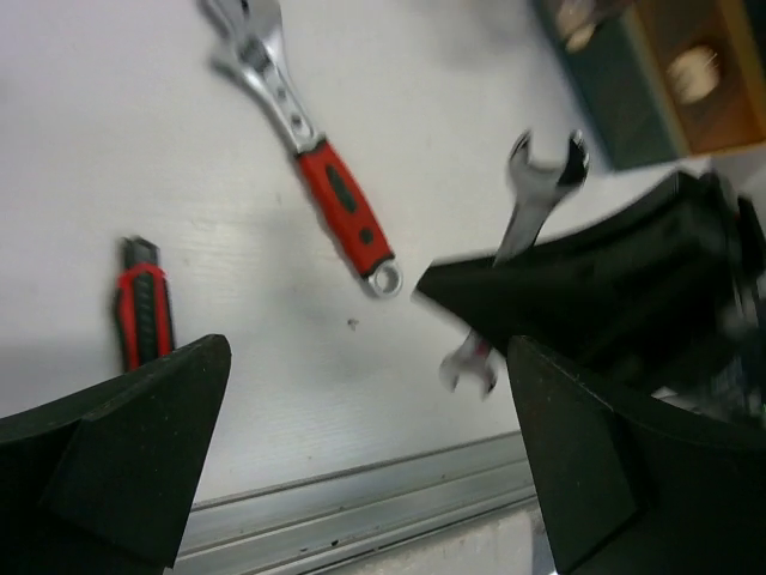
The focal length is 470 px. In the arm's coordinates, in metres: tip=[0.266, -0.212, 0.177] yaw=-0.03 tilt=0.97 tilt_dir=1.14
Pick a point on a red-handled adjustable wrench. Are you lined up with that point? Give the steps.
Red-handled adjustable wrench: at (251, 50)
Spot straight below the gripper: (237, 311)
Offset right in the image ≈ 0.008 m
Offset up in the image ≈ 0.173 m
Image right, in the arm's axes = (cos(yaw), sin(yaw)) = (cos(-0.03), sin(-0.03)) = (1.000, -0.030)
Image up, in the arm's axes = (-sin(yaw), cos(yaw)) = (0.030, 1.000)
Move = offset right × image right + offset up × image up = 0.008 × (1.000, -0.030) + 0.173 × (0.030, 1.000) = (0.013, 0.173) m
Target = tip + move = (0.266, -0.212) + (0.013, 0.173) = (0.279, -0.039) m
Length of the move = √(0.013² + 0.173²) = 0.173 m
Lined up (within 0.02 m)? 0.173 ≥ 0.02, so no
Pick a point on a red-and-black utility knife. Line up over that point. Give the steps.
Red-and-black utility knife: at (141, 300)
Spot straight below the gripper: (237, 311)
Offset right in the image ≈ -0.059 m
Offset up in the image ≈ 0.010 m
Image right, in the arm's axes = (cos(yaw), sin(yaw)) = (cos(-0.03), sin(-0.03)) = (1.000, -0.030)
Image up, in the arm's axes = (-sin(yaw), cos(yaw)) = (0.030, 1.000)
Move = offset right × image right + offset up × image up = -0.059 × (1.000, -0.030) + 0.010 × (0.030, 1.000) = (-0.059, 0.012) m
Target = tip + move = (0.266, -0.212) + (-0.059, 0.012) = (0.207, -0.200) m
Length of the move = √((-0.059)² + 0.012²) = 0.060 m
Lined up to begin with (within 0.02 m)? 0.060 ≥ 0.02, so no
